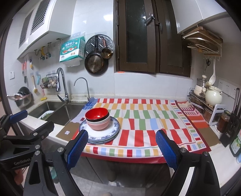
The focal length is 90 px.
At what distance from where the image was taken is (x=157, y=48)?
2.256 feet

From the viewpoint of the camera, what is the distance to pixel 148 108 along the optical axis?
694 mm

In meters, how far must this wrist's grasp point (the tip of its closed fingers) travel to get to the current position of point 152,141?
0.33

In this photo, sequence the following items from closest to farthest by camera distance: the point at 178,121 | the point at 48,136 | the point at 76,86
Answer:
the point at 48,136, the point at 178,121, the point at 76,86

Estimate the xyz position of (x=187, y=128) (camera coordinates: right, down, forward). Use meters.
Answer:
(0.407, 0.150, 0.454)

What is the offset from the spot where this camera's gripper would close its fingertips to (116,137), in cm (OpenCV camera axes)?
(-2.7, 12.6, 30.3)

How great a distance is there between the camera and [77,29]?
0.62 metres

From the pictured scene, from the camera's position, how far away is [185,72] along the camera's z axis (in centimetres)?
73.6

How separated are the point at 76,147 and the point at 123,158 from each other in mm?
333

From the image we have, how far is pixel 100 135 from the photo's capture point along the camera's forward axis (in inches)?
16.71

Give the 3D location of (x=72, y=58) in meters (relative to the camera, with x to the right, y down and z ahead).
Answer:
(-0.421, -0.378, 0.634)

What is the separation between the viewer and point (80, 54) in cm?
64.9

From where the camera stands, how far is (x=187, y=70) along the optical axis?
2.377 feet

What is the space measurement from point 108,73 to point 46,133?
75.9 cm

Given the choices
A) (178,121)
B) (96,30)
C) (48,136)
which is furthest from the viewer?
(96,30)

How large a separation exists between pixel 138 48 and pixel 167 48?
11.08 inches

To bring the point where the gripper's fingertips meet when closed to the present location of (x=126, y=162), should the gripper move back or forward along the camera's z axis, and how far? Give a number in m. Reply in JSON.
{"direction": "forward", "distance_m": 0.221}

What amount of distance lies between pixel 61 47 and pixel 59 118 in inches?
27.38

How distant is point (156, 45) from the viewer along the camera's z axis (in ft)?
2.22

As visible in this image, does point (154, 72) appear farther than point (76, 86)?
No

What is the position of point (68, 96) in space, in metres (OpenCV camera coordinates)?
(-0.553, -0.078, 0.852)

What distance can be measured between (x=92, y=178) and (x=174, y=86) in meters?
1.18

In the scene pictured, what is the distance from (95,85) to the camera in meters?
0.85

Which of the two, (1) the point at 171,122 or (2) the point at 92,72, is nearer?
(1) the point at 171,122

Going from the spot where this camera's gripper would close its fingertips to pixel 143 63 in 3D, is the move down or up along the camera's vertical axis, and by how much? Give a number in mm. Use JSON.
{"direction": "up", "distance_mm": 376}

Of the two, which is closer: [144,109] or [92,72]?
[144,109]

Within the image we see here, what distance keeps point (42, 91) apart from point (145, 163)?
4.699ft
